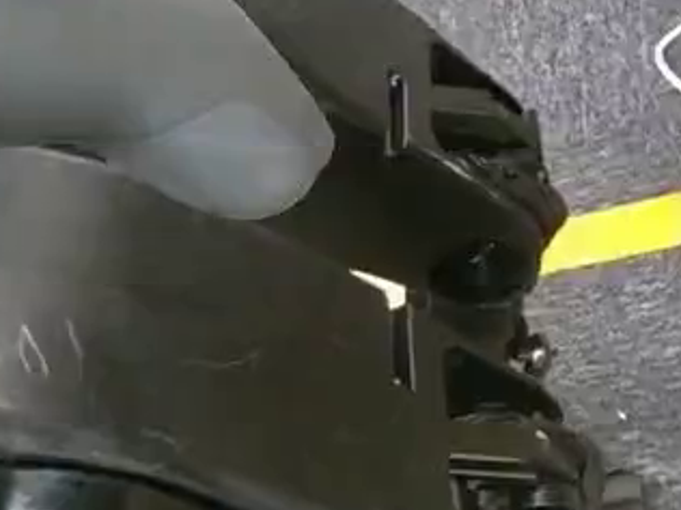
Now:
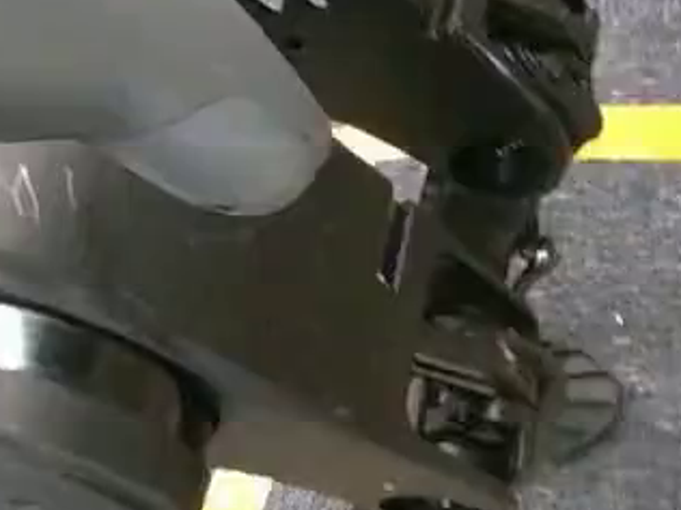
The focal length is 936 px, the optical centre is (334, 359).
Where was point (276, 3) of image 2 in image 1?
hidden
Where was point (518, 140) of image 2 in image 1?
[490, 243]
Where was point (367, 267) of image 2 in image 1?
[381, 373]
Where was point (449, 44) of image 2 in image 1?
[406, 159]
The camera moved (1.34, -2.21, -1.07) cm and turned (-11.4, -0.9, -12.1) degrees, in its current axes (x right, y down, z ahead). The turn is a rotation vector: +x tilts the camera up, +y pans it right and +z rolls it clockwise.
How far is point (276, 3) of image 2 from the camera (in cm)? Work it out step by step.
In image 1: hidden, so can't triangulate
Estimated depth ≈ 34.8 cm
